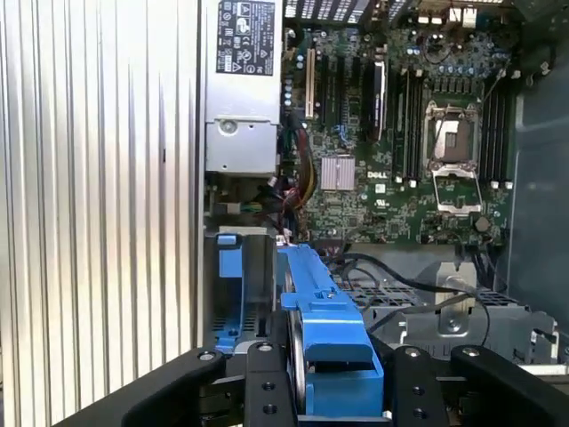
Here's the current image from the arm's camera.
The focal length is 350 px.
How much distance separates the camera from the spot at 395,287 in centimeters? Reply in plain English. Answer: Maybe 49 cm.
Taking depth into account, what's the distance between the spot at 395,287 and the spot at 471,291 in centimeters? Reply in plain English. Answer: 10 cm
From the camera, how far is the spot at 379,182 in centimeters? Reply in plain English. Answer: Around 48 cm.
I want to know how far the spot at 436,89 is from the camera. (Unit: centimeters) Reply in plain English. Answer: Close to 47 cm.
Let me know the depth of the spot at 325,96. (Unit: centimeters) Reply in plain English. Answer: 46 cm or so.
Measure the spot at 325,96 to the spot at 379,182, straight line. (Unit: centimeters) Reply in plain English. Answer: Close to 14 cm.
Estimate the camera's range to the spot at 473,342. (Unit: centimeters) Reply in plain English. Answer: It's about 41 cm away.
